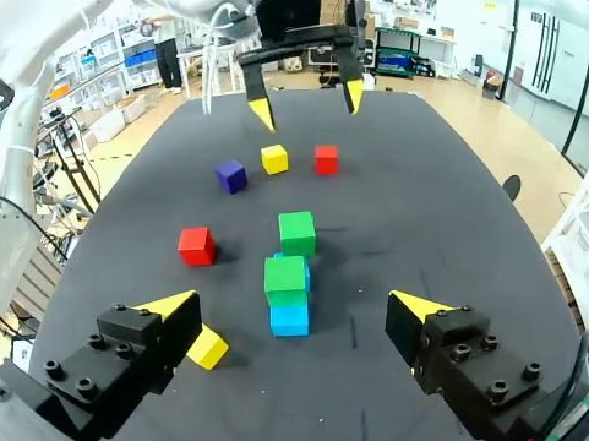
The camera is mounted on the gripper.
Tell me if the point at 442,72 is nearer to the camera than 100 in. No.
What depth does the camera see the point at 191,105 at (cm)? 60.5 cm.
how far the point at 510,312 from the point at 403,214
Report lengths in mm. 185 mm.
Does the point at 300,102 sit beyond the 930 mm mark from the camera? No.
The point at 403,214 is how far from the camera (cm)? 30.7 cm.
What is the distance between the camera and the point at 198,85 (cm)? 302.8 cm.
